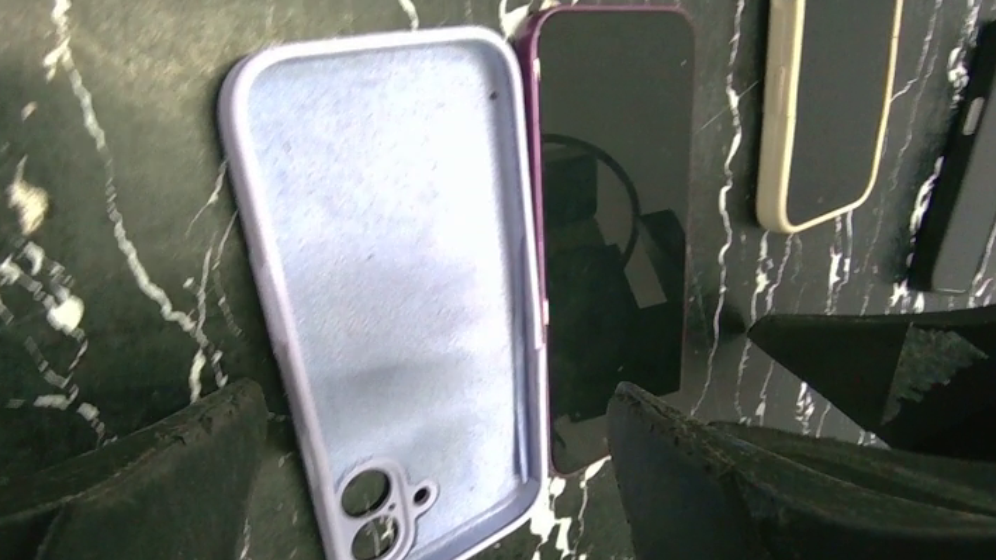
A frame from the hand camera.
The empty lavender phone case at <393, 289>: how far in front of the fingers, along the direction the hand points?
The empty lavender phone case at <393, 289>: 2.7 centimetres.
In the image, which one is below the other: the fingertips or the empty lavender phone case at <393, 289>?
The fingertips appear below the empty lavender phone case at <393, 289> in the image.
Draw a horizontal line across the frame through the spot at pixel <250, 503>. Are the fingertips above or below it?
In the frame, the fingertips are above the spot at pixel <250, 503>.
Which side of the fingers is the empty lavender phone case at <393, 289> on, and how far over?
Approximately 1.1 centimetres to the left.
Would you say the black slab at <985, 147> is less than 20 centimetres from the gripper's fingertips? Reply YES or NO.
NO
